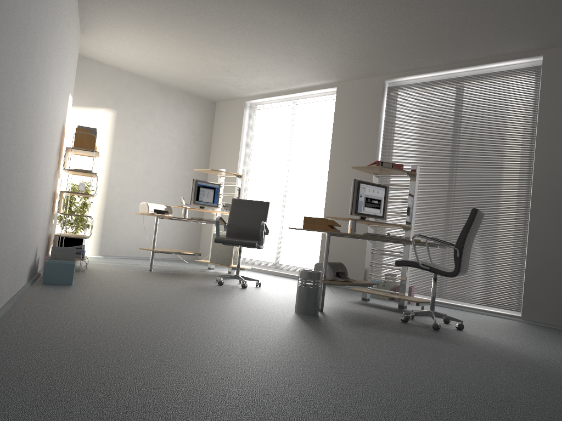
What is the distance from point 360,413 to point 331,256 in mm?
5128

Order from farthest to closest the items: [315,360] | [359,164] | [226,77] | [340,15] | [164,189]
[164,189] > [226,77] > [359,164] > [340,15] > [315,360]

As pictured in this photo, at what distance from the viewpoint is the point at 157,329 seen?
2.98 metres

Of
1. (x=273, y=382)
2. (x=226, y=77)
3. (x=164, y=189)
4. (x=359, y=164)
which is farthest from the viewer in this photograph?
(x=164, y=189)

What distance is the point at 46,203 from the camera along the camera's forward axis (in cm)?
480

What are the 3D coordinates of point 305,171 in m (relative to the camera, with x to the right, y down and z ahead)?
(0.39, -0.62, 7.75)

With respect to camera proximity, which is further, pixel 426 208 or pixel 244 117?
pixel 244 117

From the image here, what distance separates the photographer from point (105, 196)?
7.63 m

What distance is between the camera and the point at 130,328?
292cm

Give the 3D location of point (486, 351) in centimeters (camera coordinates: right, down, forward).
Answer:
(143, 98, 338)

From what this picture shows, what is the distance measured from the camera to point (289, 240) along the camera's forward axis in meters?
7.65

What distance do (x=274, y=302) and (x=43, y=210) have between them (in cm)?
235

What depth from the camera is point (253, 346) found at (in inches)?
111

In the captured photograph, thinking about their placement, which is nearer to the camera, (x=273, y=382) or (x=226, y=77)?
(x=273, y=382)

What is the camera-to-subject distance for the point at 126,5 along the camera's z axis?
212 inches

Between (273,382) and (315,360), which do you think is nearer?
(273,382)

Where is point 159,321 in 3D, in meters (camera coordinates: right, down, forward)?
(-0.80, 0.74, 3.22)

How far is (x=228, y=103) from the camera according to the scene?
8.92m

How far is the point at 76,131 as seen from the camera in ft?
18.5

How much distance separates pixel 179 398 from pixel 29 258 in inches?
109

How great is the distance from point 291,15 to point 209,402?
4.39 metres

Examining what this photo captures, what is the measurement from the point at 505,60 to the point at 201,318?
4.59 meters

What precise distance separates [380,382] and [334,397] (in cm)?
39
